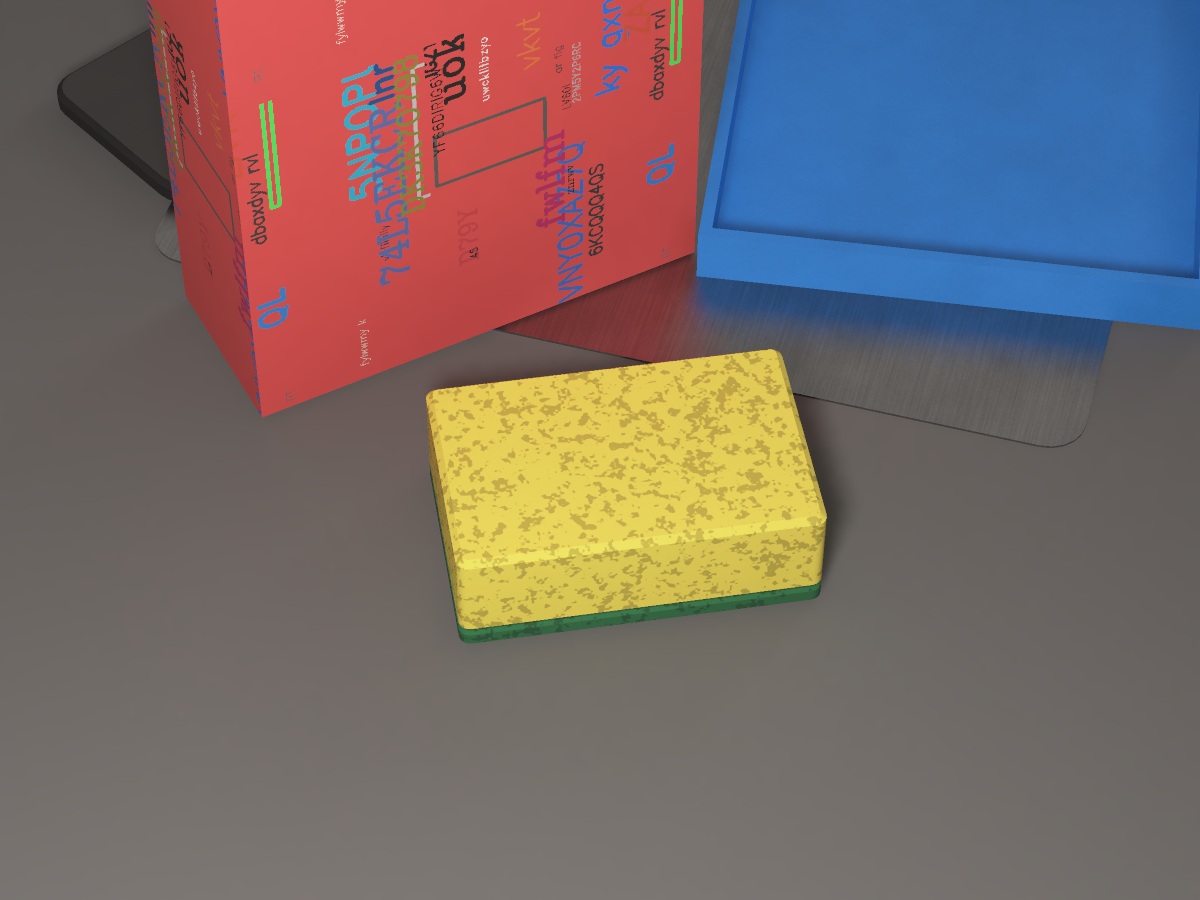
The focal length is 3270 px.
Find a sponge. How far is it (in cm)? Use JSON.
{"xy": [624, 495], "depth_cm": 96.5}
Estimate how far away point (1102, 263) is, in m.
1.08
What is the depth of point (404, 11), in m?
0.94
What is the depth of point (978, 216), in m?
1.09
